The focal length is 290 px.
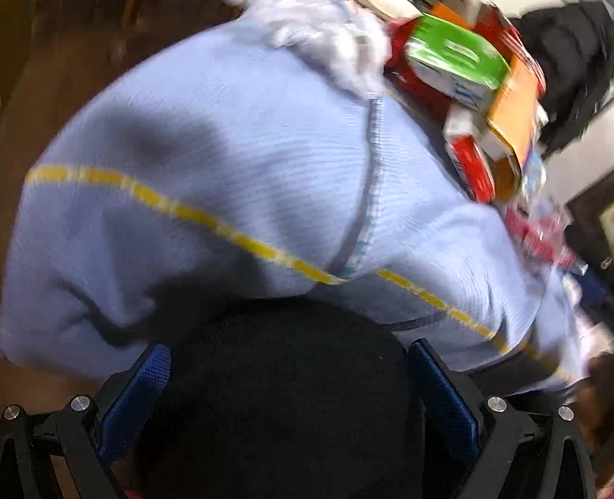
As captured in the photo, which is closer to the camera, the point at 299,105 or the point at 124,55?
the point at 299,105

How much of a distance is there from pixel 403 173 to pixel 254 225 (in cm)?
7.1

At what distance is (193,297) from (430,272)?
0.300 feet

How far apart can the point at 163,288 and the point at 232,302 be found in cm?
2.6

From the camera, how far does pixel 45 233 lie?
69mm

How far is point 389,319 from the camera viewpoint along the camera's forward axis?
0.384ft

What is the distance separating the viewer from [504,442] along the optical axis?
0.152 ft

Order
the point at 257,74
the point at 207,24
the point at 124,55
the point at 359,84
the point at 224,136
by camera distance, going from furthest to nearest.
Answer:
the point at 207,24 → the point at 124,55 → the point at 359,84 → the point at 257,74 → the point at 224,136

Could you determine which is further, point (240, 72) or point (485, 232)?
point (485, 232)

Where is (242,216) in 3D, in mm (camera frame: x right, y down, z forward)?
(-20, -10, 85)

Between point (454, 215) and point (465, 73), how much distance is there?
0.354 feet

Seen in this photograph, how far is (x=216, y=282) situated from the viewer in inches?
3.78

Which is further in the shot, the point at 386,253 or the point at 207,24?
the point at 207,24

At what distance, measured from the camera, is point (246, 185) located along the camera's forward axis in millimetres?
82

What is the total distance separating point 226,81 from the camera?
9.1 centimetres

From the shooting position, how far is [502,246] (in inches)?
5.82

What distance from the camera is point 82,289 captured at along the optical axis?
0.277 ft

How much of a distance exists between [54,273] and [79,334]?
0.04 metres

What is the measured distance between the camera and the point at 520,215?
0.543ft

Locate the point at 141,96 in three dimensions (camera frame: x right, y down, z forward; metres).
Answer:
(-0.053, -0.051, 0.072)

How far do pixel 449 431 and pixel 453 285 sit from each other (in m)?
0.06

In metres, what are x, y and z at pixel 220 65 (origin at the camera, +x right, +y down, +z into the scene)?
(-0.033, -0.075, 0.095)

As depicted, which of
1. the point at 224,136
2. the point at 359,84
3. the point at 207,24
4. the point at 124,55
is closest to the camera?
the point at 224,136
